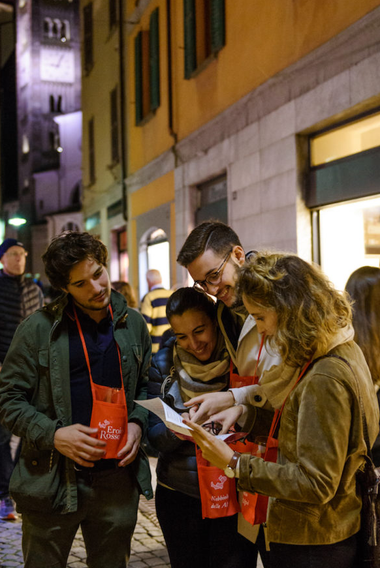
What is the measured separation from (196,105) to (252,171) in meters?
2.74

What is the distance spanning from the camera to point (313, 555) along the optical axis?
1.83 meters

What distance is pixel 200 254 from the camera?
8.39 feet

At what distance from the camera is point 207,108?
1013 centimetres

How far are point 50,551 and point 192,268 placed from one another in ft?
4.01

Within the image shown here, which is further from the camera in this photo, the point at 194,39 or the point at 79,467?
the point at 194,39

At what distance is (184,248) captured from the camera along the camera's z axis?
264 cm

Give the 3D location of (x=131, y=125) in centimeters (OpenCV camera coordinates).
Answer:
(-134, -363, 1450)

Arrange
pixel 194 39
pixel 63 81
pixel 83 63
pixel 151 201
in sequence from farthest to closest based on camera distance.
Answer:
pixel 63 81 > pixel 83 63 > pixel 151 201 > pixel 194 39

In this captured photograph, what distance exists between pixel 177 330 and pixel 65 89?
117 feet

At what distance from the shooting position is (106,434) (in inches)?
96.0

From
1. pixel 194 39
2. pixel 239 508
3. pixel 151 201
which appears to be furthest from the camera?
pixel 151 201

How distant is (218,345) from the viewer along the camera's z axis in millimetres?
2370

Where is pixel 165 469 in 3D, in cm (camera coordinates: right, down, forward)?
(-9, 68, 237)

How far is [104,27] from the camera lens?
16.5m

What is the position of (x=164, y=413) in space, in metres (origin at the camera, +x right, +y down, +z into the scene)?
(-0.08, 0.42, 2.07)

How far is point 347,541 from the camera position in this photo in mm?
1874

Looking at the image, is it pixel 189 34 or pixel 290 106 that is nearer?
pixel 290 106

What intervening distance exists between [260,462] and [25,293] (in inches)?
146

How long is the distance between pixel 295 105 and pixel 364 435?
20.1ft

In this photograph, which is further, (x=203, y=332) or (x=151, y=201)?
(x=151, y=201)

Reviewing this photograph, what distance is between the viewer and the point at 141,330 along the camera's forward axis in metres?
2.79

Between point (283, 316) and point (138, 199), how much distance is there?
1262 centimetres
